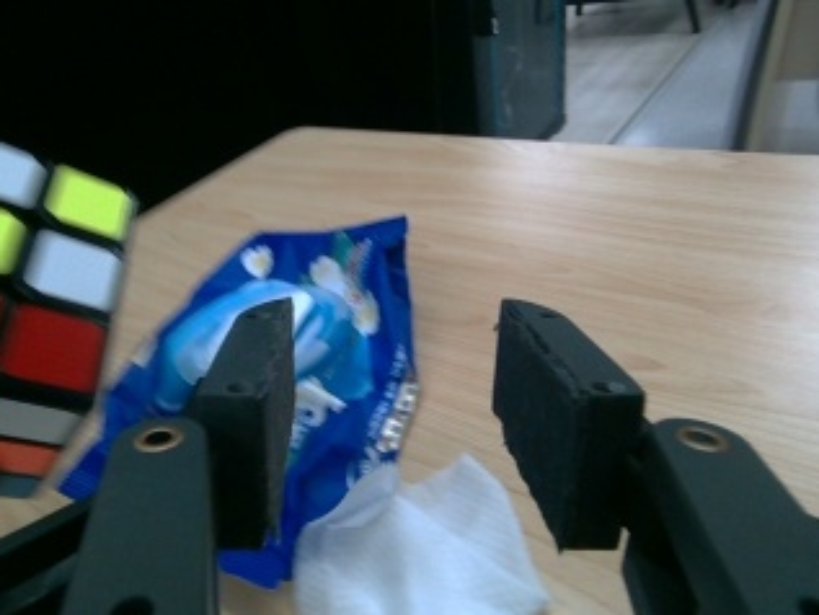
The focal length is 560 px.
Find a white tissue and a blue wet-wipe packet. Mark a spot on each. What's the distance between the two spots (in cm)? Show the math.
White tissue: at (414, 554), depth ≈ 21.9 cm
Blue wet-wipe packet: at (337, 270), depth ≈ 32.5 cm
Difference in the image plane ≈ 12.3 cm
Depth difference = 32.5 - 21.9 = 10.6 cm
Distance = sqrt(difference in the image plane^2 + depth difference^2) = sqrt(12.3^2 + 10.6^2) = 16.2 cm
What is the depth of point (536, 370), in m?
0.083
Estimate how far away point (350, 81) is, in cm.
148.0
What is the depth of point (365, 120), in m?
1.530
